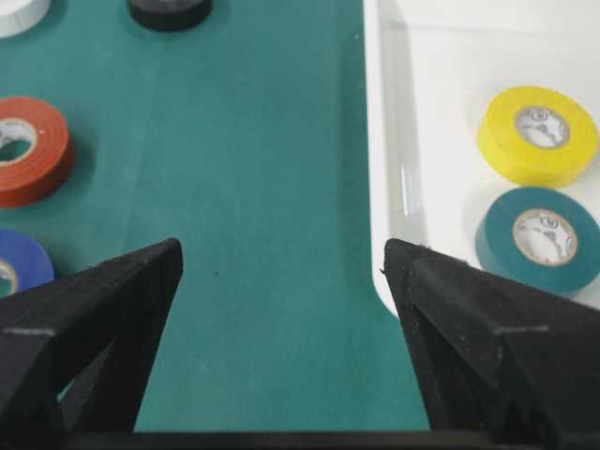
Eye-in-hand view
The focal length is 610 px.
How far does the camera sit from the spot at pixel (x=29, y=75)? approximately 42.2 centimetres
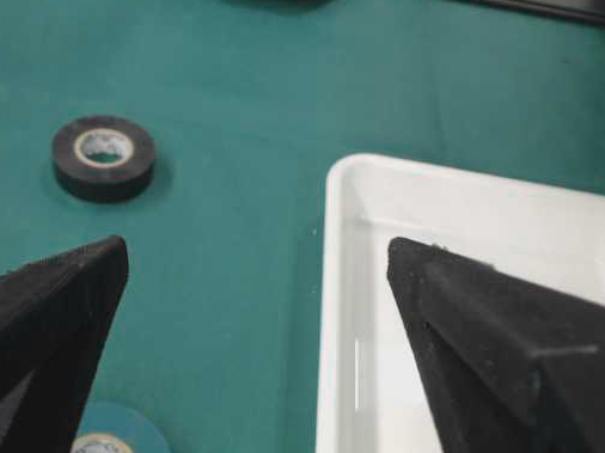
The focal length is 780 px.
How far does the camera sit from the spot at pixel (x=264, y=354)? approximately 42.9 centimetres
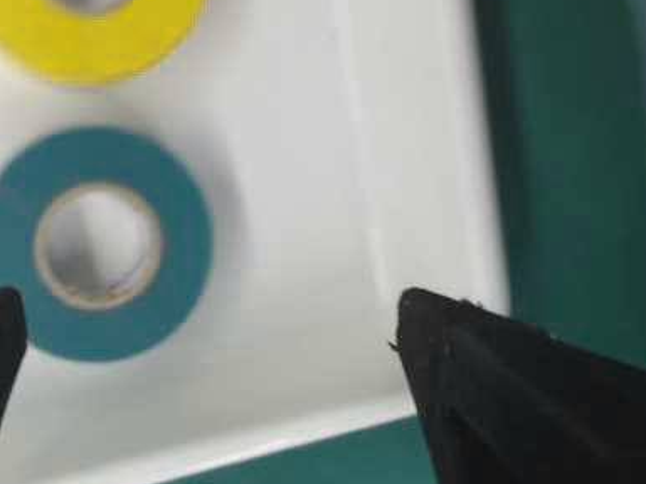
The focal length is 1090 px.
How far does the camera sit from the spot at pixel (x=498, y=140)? approximately 38.5 centimetres
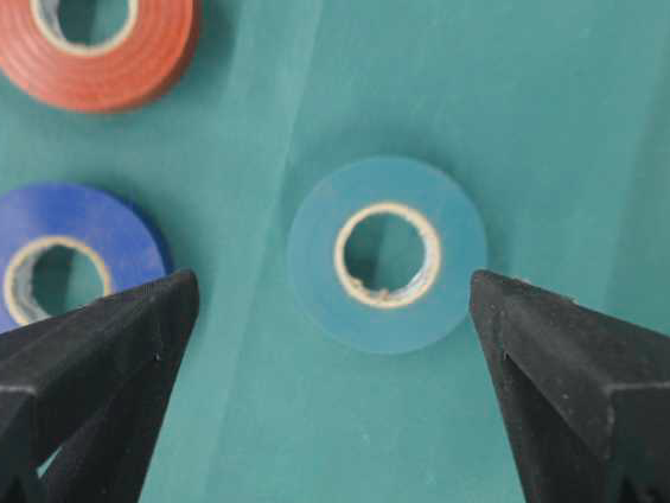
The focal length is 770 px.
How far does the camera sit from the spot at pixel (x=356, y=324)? approximately 27.2 centimetres
